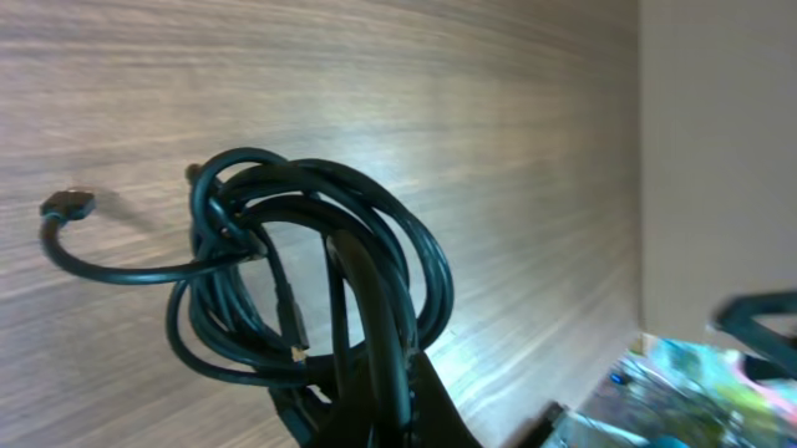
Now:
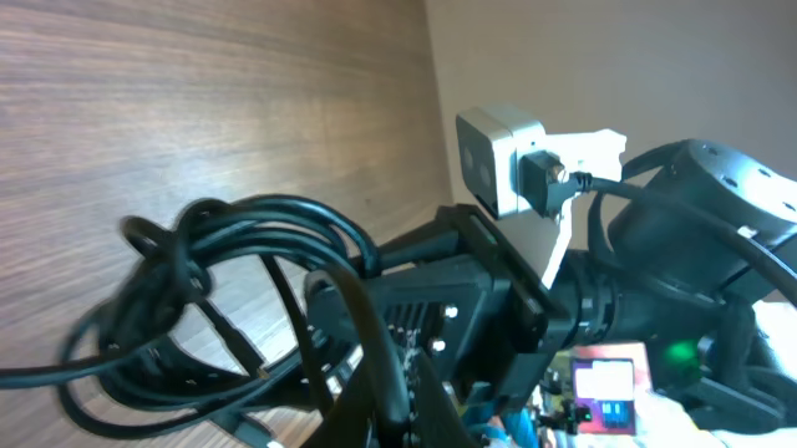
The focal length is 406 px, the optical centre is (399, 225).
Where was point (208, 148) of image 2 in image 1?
[374, 123]
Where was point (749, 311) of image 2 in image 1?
moved
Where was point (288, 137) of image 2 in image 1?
[459, 118]
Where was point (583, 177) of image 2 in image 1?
moved
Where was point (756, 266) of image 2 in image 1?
moved
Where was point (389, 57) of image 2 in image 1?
[586, 34]
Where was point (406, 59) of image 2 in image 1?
[607, 37]
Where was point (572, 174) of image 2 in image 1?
moved
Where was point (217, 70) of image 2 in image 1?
[393, 40]
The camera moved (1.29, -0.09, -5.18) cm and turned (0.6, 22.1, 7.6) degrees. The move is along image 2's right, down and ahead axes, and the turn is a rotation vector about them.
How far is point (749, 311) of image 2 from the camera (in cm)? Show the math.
Same point in image 1: it moved, so can't triangulate
Depth by eye ≈ 20.3 cm
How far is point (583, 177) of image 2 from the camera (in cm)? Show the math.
Same point in image 1: it moved, so can't triangulate
Depth by eye ≈ 15.9 cm
